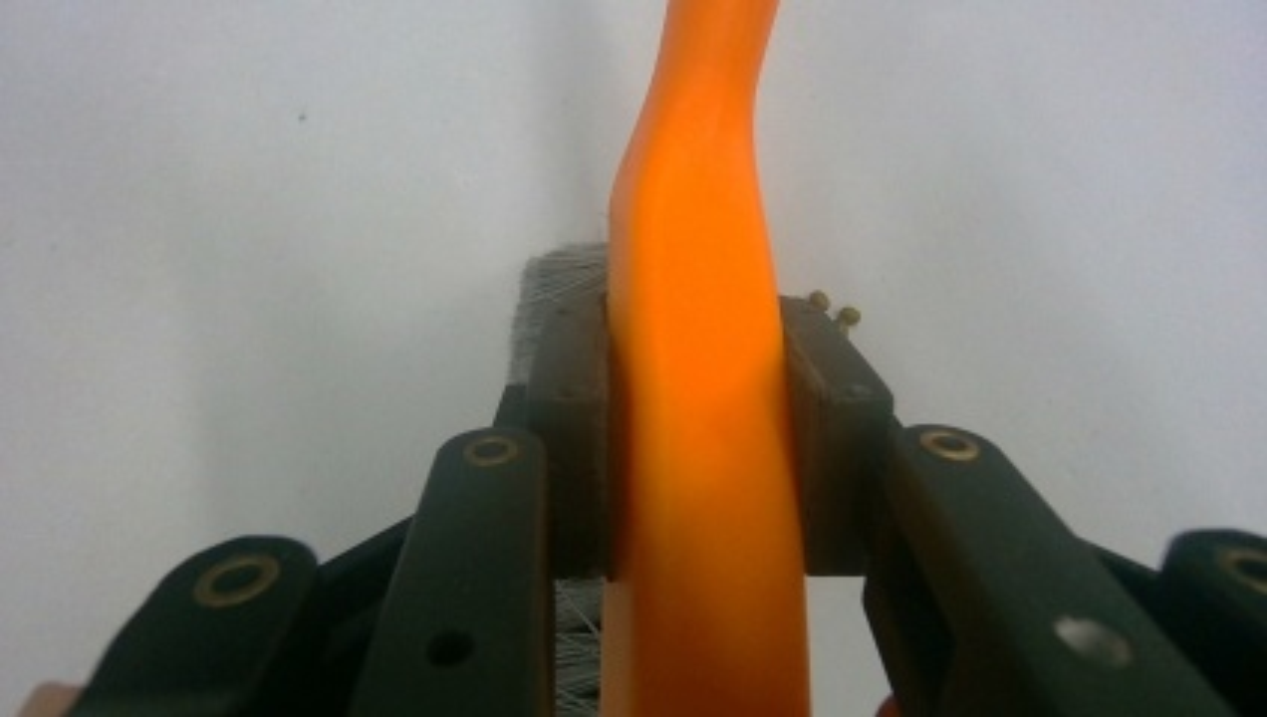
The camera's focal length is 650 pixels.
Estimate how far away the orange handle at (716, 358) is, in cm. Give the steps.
True size ≈ 2.4 cm
Edges: (611, 358), (784, 358)
Size in the image = 784 - 611 = 173 px
Distance from the camera = focal length * true size / size in the image = 650 * 2.4 / 173 = 9.0 cm
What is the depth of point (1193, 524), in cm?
14.8
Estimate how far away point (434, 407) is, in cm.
14.3
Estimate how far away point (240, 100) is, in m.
0.163
